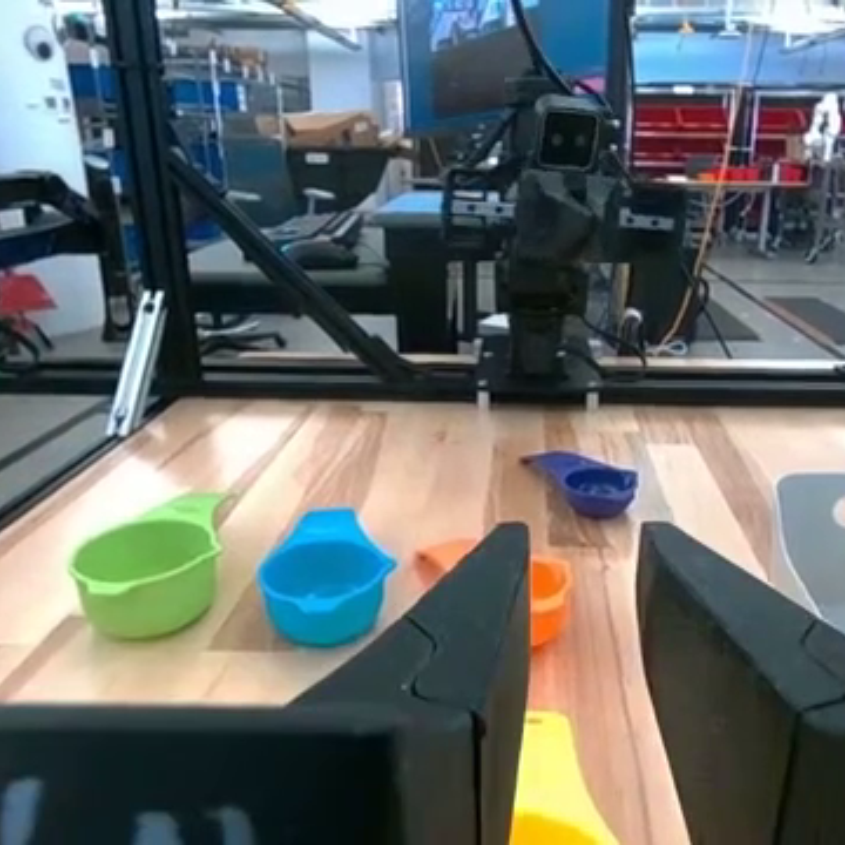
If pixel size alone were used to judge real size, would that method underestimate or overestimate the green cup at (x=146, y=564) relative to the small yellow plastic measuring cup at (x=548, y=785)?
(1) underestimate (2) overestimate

(1) underestimate

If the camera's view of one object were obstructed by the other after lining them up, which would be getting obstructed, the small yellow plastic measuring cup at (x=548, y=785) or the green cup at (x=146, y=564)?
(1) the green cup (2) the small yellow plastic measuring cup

(1) the green cup

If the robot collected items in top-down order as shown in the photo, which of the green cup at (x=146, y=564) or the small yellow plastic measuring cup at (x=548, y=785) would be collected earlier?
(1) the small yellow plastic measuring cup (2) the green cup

(2) the green cup

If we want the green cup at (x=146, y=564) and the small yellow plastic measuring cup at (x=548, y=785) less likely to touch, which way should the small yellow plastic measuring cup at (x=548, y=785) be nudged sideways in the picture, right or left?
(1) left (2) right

(2) right

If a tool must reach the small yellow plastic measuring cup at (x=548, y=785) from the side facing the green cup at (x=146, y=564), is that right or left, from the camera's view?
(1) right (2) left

(2) left

